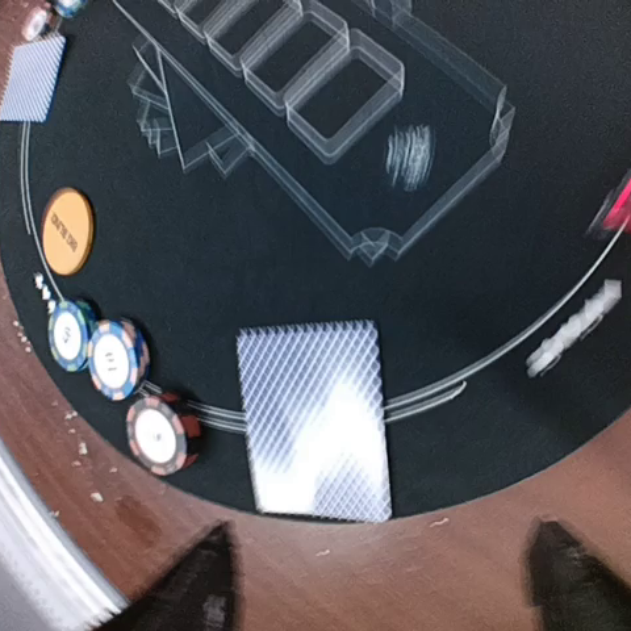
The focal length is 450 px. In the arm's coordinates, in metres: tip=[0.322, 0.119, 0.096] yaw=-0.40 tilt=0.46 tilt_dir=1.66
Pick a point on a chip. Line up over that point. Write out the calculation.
Chip: pixel (163, 430)
Where the gripper would land: (432, 443)
Offset right in the image ≈ -0.125 m
Offset up in the image ≈ -0.001 m
Image right, in the arm's axes = (cos(yaw), sin(yaw)) = (cos(-0.40), sin(-0.40)) = (0.921, -0.389)
Image up, in the arm's axes = (-sin(yaw), cos(yaw)) = (0.389, 0.921)
Move = offset right · image right + offset up · image up = -0.125 · (0.921, -0.389) + (-0.001) · (0.389, 0.921) = (-0.116, 0.048) m
Goal = tip + move = (0.322, 0.119) + (-0.116, 0.048) = (0.206, 0.167) m
Length of the move = √((-0.116)² + 0.048²) = 0.126 m
Already lined up (within 0.02 m)? 0.126 ≥ 0.02, so no
